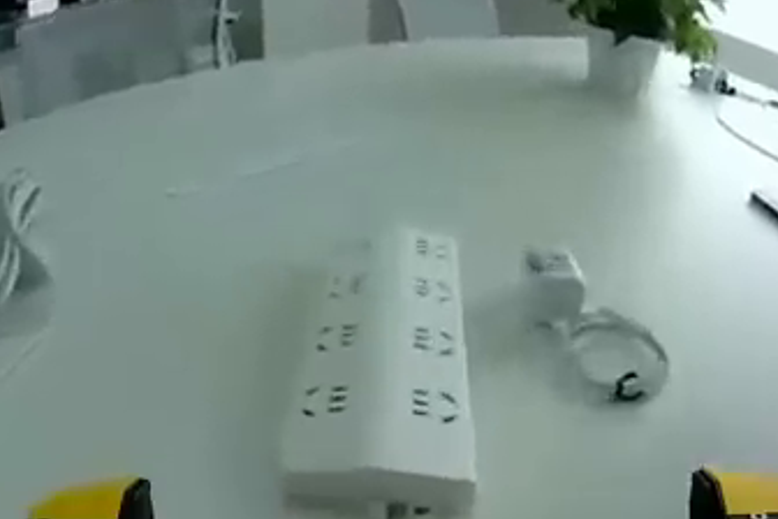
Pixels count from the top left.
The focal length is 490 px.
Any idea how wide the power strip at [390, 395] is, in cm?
9.1 centimetres
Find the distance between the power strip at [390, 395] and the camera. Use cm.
22.6 centimetres
